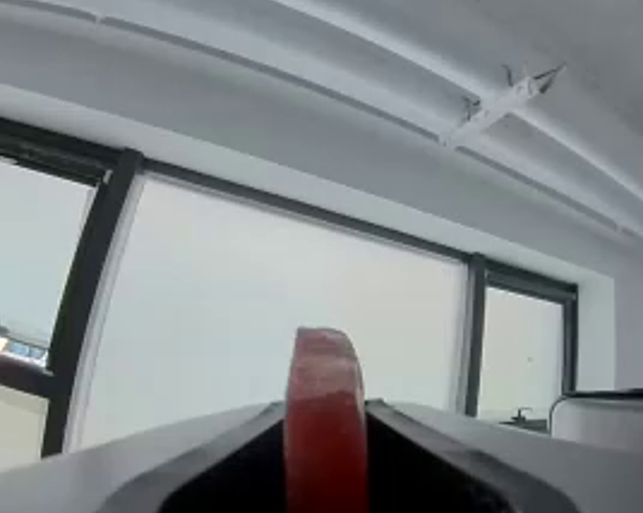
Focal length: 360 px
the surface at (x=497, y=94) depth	92.5 centimetres.
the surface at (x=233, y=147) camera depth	110.6 centimetres.
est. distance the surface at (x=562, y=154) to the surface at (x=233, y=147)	123.9 centimetres.
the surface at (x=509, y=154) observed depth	118.5 centimetres.
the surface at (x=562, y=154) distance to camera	123.1 centimetres.
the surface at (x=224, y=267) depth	137.7 centimetres.
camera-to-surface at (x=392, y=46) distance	83.1 centimetres.
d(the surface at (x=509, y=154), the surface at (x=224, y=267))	114.9 centimetres.
